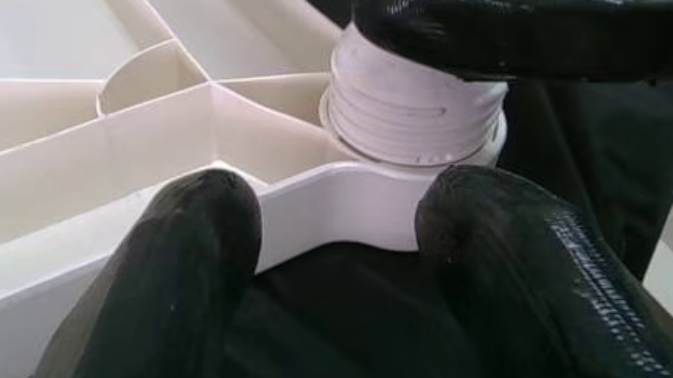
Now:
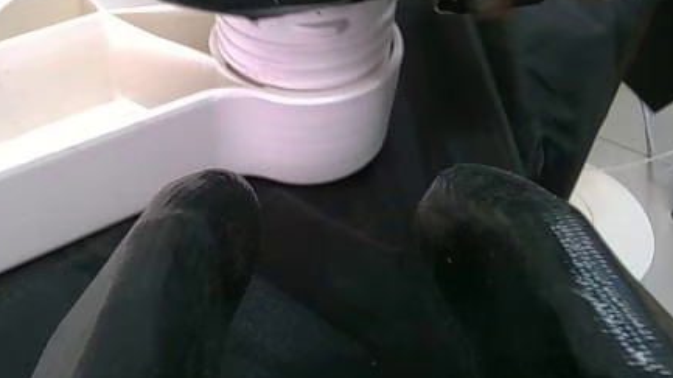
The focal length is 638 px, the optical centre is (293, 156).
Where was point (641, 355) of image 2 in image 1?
on the gripper
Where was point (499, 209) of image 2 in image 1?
on the gripper
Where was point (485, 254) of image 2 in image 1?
on the gripper
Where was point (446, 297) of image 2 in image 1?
on the gripper
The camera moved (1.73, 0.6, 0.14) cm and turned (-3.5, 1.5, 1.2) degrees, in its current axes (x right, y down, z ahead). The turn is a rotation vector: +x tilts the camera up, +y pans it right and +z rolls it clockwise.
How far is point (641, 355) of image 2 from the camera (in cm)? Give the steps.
Same point in image 1: it moves with the camera, so can't triangulate
Estimated depth ~ 5.6 cm
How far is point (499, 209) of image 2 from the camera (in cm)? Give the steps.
Same point in image 1: it moves with the camera, so can't triangulate
Estimated depth ~ 7.5 cm
